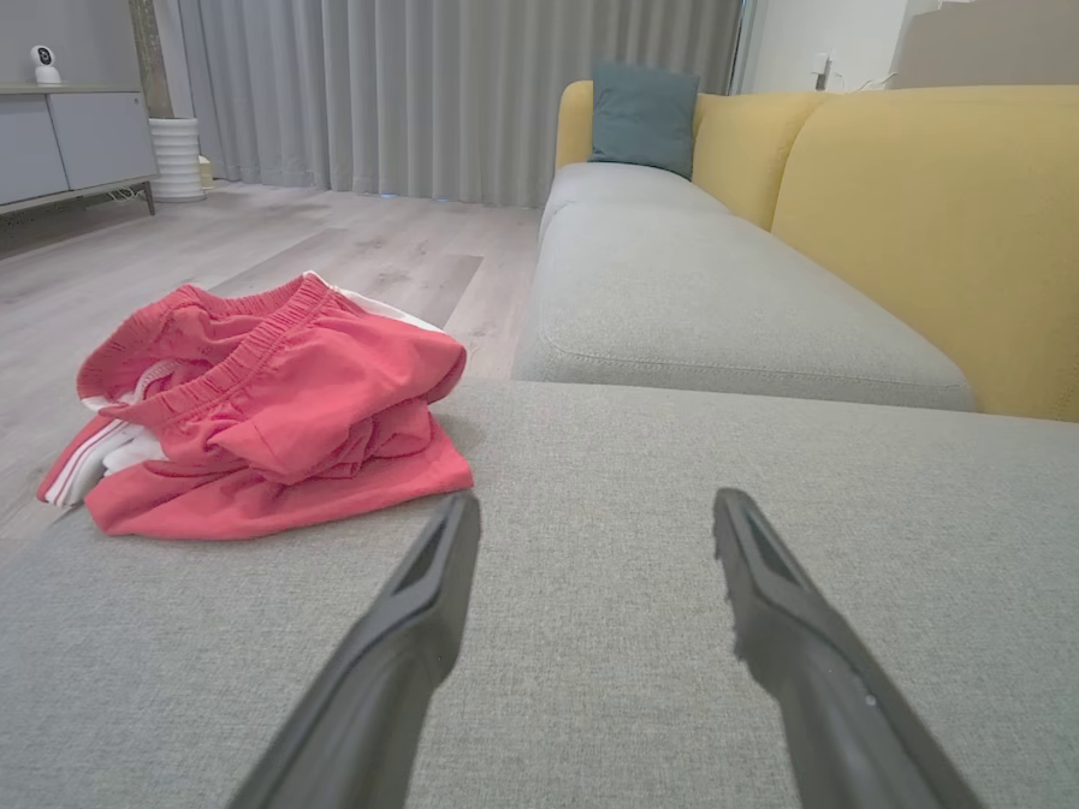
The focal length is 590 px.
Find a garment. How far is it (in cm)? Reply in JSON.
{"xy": [262, 410], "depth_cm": 30.2}
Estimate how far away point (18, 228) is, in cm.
215.5
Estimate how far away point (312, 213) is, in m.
2.833
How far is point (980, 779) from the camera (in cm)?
20.8
